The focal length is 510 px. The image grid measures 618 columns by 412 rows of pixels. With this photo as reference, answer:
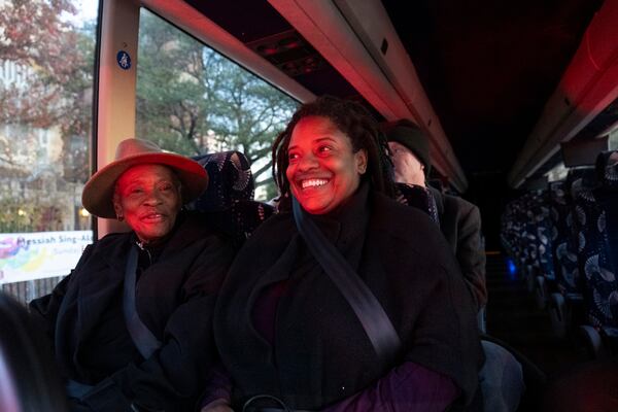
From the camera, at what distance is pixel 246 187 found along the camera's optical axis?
2.28 meters

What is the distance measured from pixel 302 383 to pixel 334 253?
38 centimetres

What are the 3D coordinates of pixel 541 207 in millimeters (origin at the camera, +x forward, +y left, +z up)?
(6613, -3034, -20)

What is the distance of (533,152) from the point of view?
9750 mm

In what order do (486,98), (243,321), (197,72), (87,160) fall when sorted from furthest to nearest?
(486,98) → (197,72) → (87,160) → (243,321)

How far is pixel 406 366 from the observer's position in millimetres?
1337

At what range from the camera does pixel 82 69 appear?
2.44m

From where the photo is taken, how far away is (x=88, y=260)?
7.07ft

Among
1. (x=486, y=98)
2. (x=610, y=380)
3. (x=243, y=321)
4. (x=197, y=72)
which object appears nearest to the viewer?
(x=610, y=380)

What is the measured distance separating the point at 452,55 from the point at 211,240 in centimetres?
378

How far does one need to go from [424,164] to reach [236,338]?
1362 mm

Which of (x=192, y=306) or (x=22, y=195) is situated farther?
(x=22, y=195)

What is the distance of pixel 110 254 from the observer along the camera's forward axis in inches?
83.7

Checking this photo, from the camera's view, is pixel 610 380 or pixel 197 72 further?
pixel 197 72

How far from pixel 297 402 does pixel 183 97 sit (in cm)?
211

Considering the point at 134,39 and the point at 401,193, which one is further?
the point at 134,39

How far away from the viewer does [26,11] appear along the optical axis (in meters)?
2.11

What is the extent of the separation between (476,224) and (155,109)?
6.05ft

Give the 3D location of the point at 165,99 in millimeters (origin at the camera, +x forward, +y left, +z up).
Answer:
(2963, 841, 624)

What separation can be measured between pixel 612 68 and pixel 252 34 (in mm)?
3073

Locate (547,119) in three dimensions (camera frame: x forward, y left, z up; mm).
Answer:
(7258, -3419, 1233)

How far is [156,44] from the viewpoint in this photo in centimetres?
279

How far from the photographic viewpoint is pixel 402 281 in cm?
140
